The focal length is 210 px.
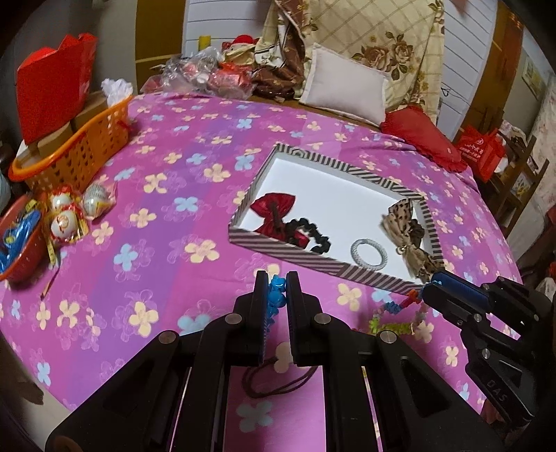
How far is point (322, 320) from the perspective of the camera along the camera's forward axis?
0.076 meters

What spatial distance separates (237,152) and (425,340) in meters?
0.470

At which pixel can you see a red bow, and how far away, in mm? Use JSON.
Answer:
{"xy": [273, 212], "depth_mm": 293}

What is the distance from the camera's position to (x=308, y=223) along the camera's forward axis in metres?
0.295

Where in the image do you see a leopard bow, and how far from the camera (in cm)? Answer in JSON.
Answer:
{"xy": [405, 226], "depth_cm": 30.8}

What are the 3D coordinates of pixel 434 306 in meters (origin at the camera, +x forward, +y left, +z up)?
(0.112, -0.112, -0.055)

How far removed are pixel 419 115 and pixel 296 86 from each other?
0.591 metres

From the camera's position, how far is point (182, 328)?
0.197 m

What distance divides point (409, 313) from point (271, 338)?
194 millimetres

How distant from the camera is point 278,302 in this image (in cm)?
11.8

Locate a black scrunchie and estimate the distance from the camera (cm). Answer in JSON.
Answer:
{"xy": [314, 234], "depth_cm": 29.4}

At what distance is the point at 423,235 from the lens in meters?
0.320

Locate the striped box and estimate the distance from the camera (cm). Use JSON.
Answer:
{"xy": [288, 248], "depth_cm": 24.6}

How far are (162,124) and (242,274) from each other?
46.8 centimetres

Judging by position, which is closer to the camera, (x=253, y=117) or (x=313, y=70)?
(x=253, y=117)

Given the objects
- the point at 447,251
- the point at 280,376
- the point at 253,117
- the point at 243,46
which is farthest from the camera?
the point at 243,46

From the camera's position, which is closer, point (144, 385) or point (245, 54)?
point (144, 385)

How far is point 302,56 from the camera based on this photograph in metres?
0.743

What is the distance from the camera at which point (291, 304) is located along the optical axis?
9.0 centimetres

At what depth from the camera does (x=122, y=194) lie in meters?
0.295

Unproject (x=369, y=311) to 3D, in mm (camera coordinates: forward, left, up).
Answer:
(242, -122, -107)

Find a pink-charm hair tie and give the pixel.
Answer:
(281, 362)

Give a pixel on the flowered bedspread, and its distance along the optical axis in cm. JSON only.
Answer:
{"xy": [167, 243], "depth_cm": 26.0}
